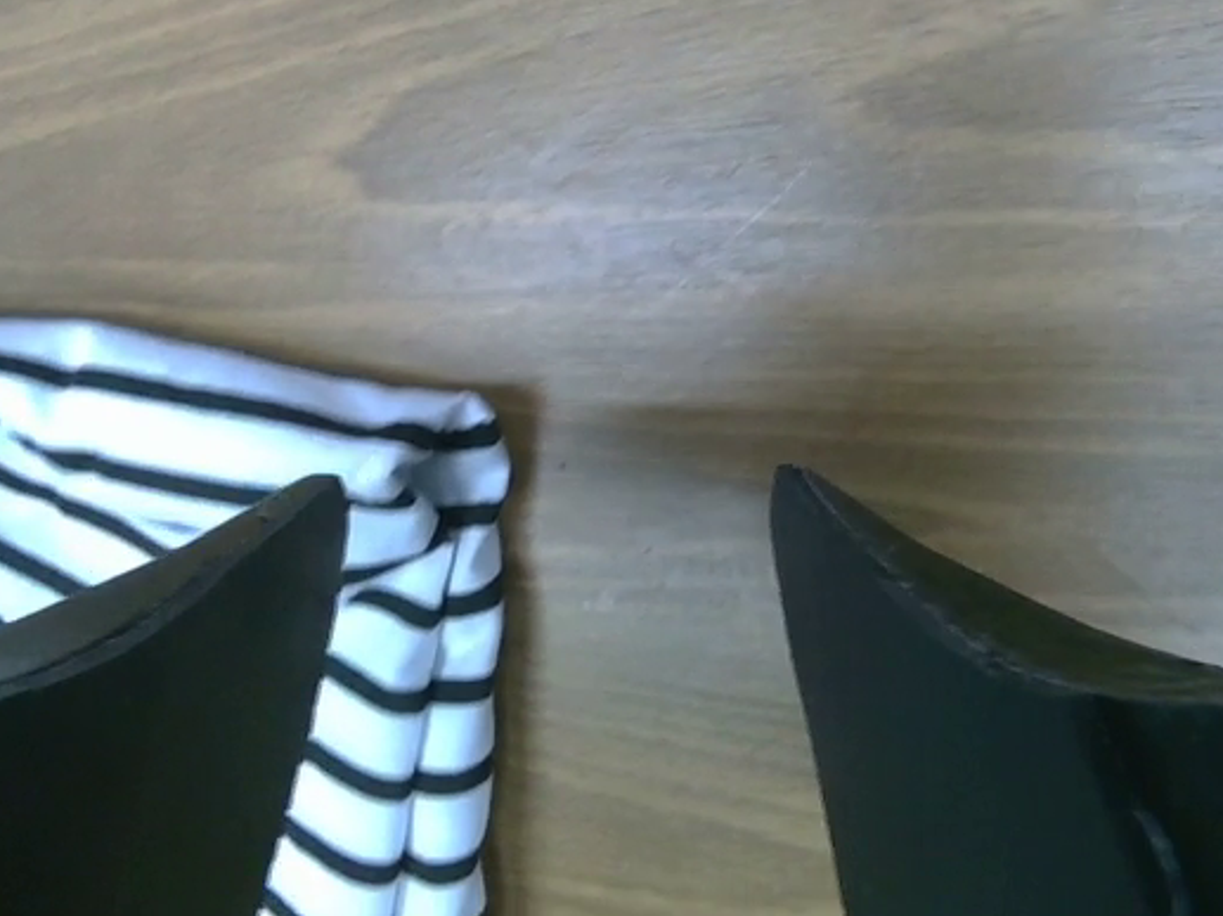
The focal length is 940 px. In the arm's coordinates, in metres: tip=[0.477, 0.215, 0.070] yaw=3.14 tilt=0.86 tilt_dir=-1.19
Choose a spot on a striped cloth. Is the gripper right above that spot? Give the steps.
Striped cloth: pixel (13, 460)
Spot straight below the gripper: (638, 453)
Gap right in the picture: about -0.161 m
Gap up in the picture: about -0.009 m
Picture right, in the arm's axes = (cos(yaw), sin(yaw)) = (cos(3.14), sin(3.14)) = (-1.000, 0.002)
Picture up, in the arm's axes = (-sin(yaw), cos(yaw)) = (-0.002, -1.000)
Move = gap right * picture right + gap up * picture up = -0.161 * (-1.000, 0.002) + (-0.009) * (-0.002, -1.000) = (0.161, 0.009) m
New position = tip + move = (0.477, 0.215) + (0.161, 0.009) = (0.638, 0.224) m
Length of the move = sqrt(0.161^2 + 0.009^2) = 0.161 m
Lined up (within 0.02 m)? 0.161 >= 0.02, so no
